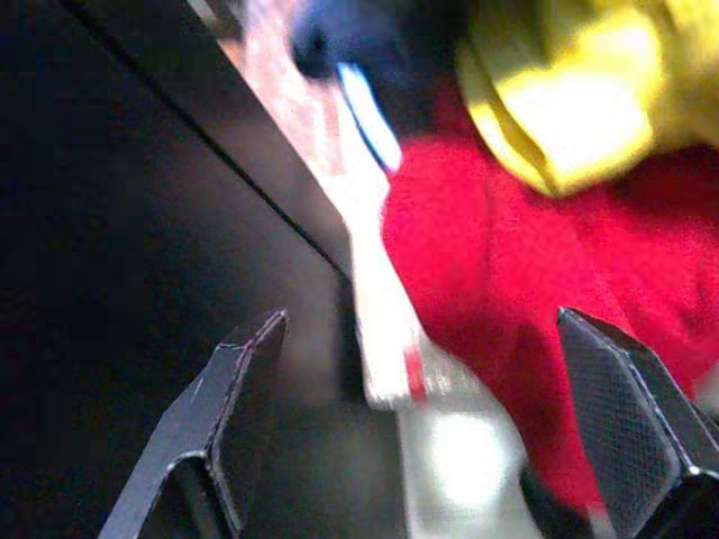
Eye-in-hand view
what's the real distance pixel x=645, y=301 to pixel x=658, y=37
Options: 7.8 cm | 5.1 cm | 3.3 cm | 12.1 cm
7.8 cm
Distance of pixel x=433, y=275 from the lens?
Options: 7.8 cm | 16.5 cm | 3.7 cm
16.5 cm
Which of these two is further from the camera: pixel x=645, y=301, pixel x=658, y=37?
Options: pixel x=658, y=37 | pixel x=645, y=301
pixel x=645, y=301
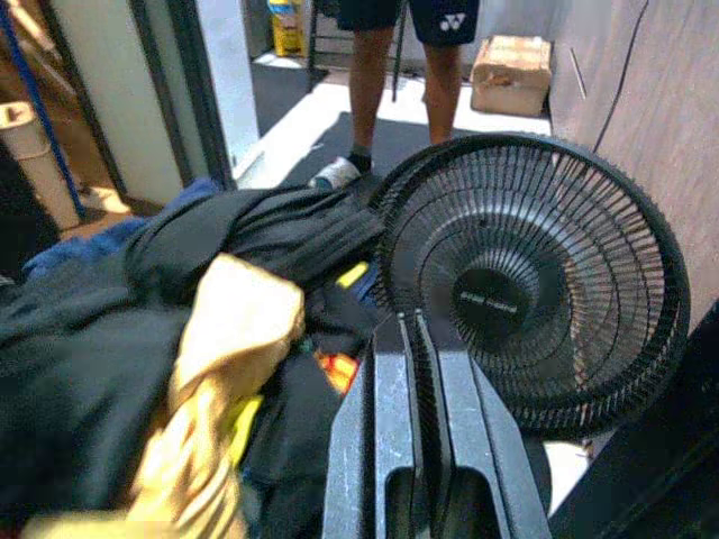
what's the real distance pixel x=481, y=264 to pixel x=445, y=417
Options: 74.2 cm | 20.9 cm | 39.3 cm | 11.1 cm
39.3 cm
Distance of pixel x=673, y=55 from the lens?
Options: 69.9 cm | 35.2 cm | 9.0 cm | 17.8 cm
69.9 cm
Which of these two is further from the camera: pixel x=498, y=241, pixel x=33, y=456?
Options: pixel x=33, y=456 | pixel x=498, y=241
pixel x=498, y=241
